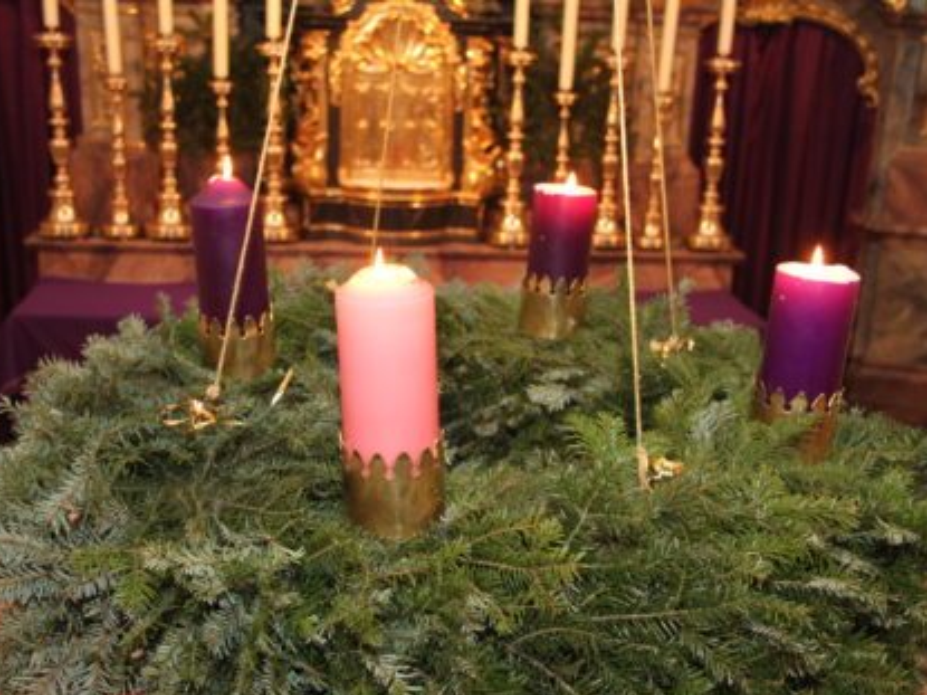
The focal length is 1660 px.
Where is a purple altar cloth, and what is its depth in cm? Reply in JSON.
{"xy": [101, 313], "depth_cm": 356.1}
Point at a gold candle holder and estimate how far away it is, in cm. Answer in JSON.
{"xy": [59, 146], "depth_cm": 381.6}
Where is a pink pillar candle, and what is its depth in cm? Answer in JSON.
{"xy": [387, 363], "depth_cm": 179.5}
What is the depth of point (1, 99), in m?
4.44
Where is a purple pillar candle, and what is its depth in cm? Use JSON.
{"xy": [226, 249], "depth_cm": 210.9}
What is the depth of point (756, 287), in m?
4.93
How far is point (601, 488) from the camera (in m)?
1.85
